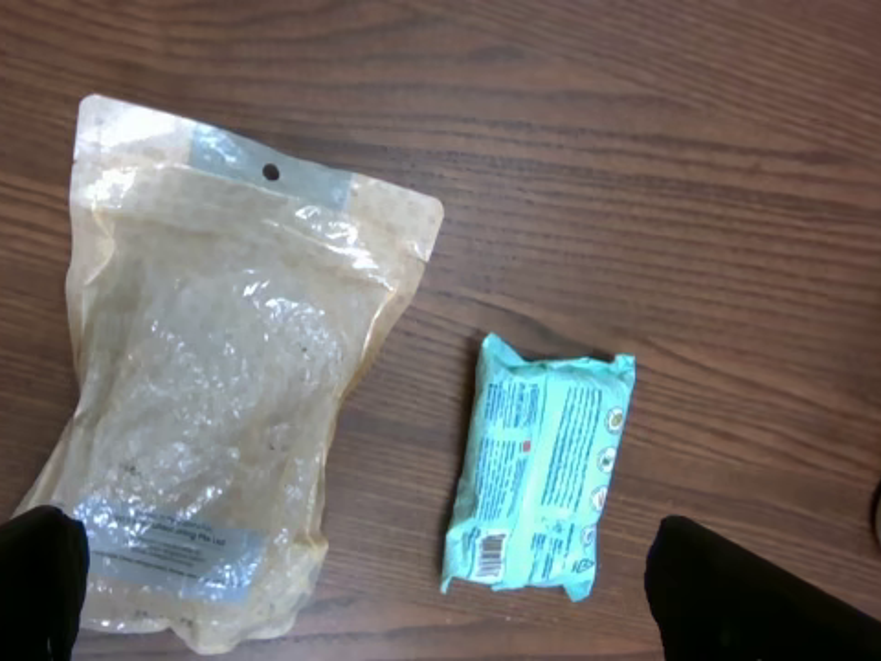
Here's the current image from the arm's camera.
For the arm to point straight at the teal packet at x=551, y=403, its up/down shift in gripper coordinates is 0.078m down.
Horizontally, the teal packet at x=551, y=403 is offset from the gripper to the right.
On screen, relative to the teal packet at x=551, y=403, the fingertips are lower.
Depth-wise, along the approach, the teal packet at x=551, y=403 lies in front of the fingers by 0.162m.
